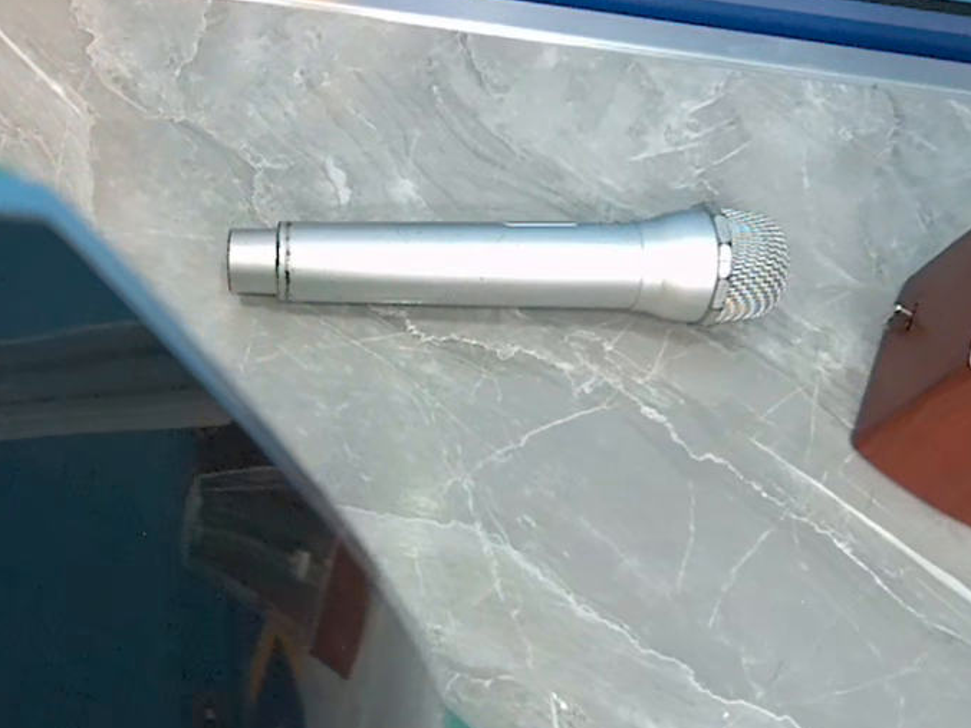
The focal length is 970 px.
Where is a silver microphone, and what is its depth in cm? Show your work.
Position in the image: (698, 263)
Opposite edges: (227, 265), (787, 265)
Size in pixels = 787 - 227 = 560 px
Actual size ≈ 23.2 cm
Distance = focal length · actual size / size in pixels = 970 · 23.2 / 560 = 40.2 cm
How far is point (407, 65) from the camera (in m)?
0.483
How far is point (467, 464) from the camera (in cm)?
39.8
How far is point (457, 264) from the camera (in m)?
0.404
